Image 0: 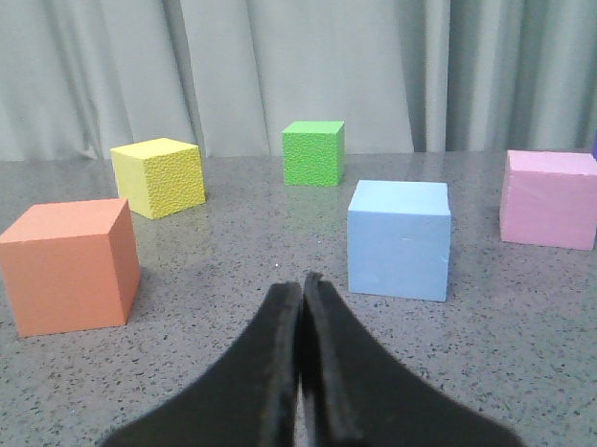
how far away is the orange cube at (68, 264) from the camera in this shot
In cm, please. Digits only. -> 26.9
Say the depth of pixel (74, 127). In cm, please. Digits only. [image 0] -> 65.1
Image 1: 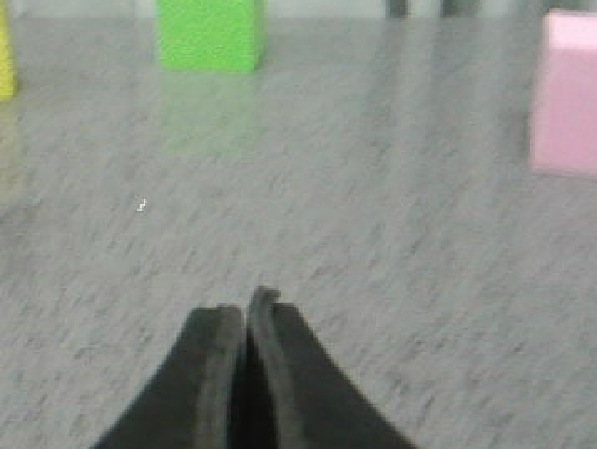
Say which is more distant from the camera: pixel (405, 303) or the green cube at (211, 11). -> green cube at (211, 11)
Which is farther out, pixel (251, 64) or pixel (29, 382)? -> pixel (251, 64)
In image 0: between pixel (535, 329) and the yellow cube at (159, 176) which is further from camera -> yellow cube at (159, 176)
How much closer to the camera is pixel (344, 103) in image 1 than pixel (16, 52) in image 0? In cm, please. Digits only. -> 15.3
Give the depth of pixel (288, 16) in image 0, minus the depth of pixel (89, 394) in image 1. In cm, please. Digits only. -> 34.9
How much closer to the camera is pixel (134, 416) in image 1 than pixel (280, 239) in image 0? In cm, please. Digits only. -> 30.7
